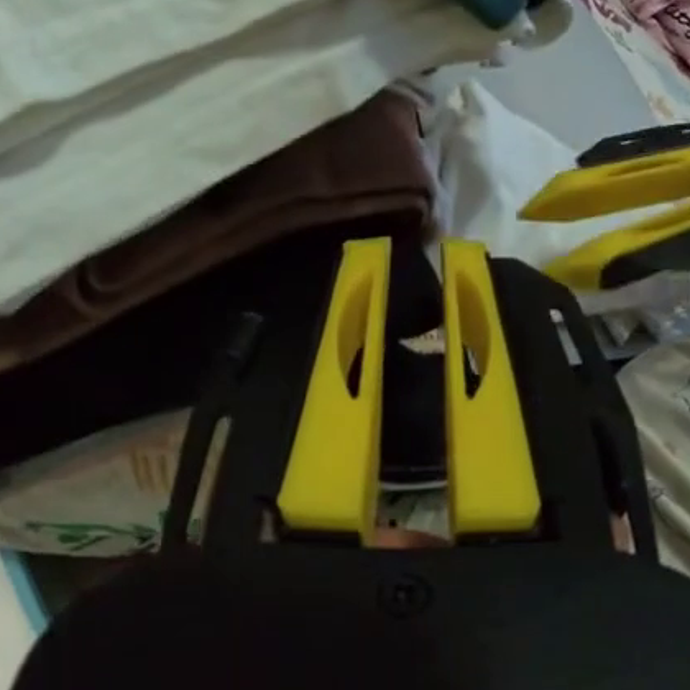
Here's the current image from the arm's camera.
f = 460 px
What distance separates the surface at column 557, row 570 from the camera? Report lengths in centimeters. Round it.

5

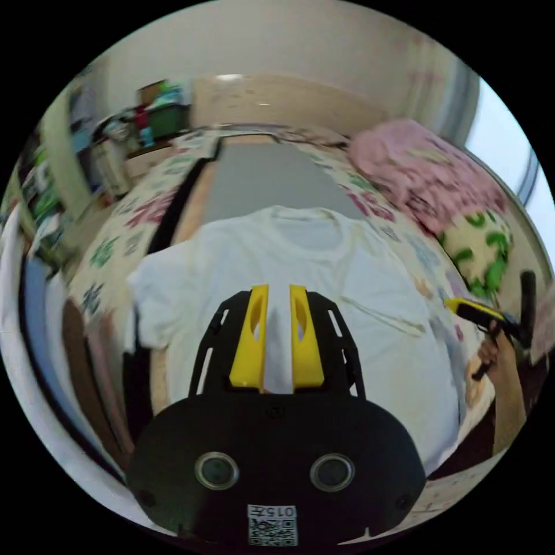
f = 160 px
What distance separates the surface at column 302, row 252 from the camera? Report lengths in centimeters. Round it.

36

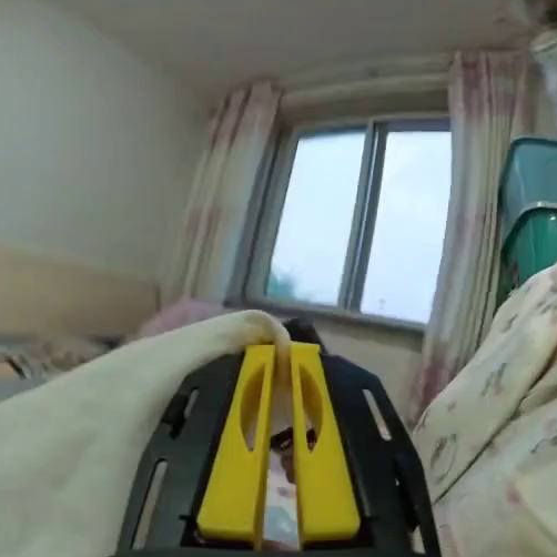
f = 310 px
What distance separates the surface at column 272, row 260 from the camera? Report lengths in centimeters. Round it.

314

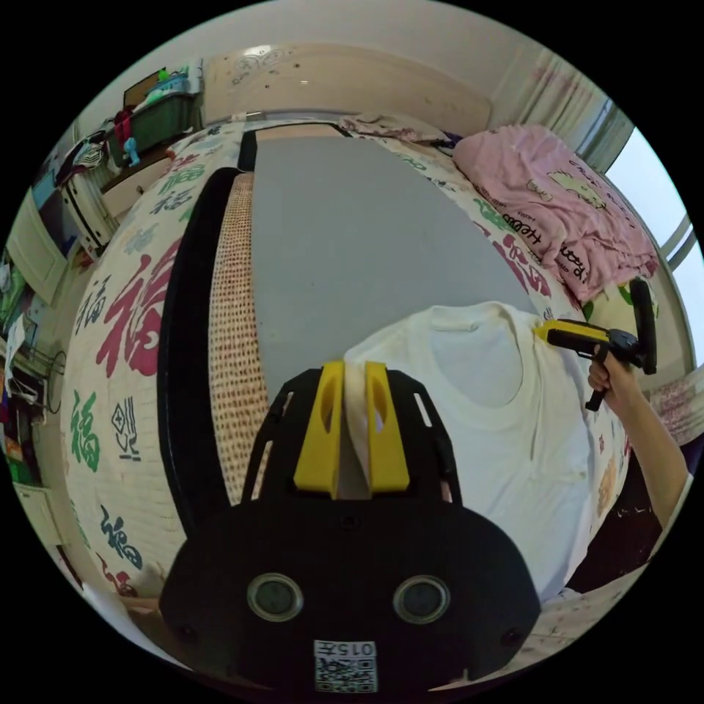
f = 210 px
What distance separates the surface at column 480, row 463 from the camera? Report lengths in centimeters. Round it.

20

